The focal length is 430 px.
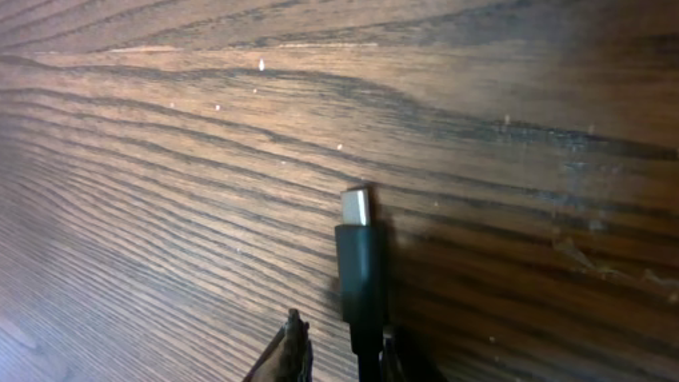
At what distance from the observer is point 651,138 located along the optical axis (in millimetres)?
59

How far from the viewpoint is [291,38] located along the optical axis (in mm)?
90

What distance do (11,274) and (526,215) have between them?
0.947 feet

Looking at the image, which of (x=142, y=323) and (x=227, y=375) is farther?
(x=142, y=323)

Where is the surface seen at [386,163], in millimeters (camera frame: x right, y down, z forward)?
(9, -5, 86)

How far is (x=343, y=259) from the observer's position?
3.59 inches

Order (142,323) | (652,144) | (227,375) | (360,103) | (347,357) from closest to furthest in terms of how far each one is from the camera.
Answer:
(652,144) < (360,103) < (347,357) < (227,375) < (142,323)

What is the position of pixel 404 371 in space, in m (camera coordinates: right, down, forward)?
(0.011, 0.030, 0.072)

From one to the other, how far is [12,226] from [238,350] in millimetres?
169

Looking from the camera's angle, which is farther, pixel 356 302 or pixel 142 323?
pixel 142 323

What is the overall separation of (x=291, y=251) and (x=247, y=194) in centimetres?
1.9

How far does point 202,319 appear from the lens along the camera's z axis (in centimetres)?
14.4

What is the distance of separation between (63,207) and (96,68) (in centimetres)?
7.6

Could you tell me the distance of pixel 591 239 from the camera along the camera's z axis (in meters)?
0.067

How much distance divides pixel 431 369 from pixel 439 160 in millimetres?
36

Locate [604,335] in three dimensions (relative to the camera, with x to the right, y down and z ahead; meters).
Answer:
(0.044, 0.024, 0.070)

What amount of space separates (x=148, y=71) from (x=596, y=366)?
127mm

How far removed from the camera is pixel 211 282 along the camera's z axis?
0.442ft

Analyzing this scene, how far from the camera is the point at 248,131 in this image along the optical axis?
0.106 metres

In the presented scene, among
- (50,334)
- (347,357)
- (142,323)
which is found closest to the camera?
(347,357)

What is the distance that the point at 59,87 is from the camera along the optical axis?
0.513 ft

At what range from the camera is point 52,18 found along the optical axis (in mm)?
145

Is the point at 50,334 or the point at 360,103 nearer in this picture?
the point at 360,103
